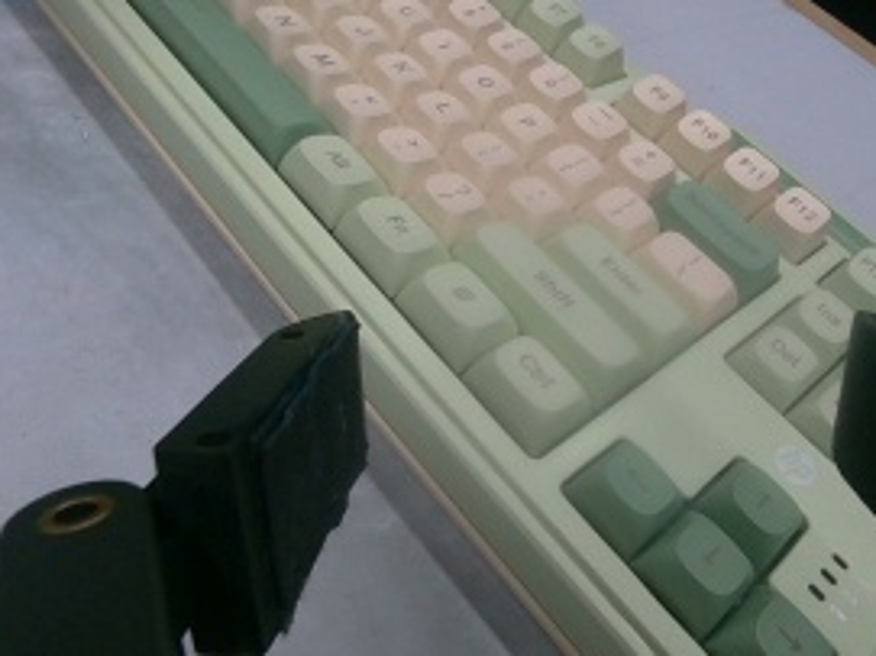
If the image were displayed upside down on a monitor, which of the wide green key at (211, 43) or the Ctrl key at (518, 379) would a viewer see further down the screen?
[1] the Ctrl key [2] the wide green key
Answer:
2
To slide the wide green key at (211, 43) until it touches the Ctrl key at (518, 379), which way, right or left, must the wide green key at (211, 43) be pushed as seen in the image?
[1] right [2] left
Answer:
1
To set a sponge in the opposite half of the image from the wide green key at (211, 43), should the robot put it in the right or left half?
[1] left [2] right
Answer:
2
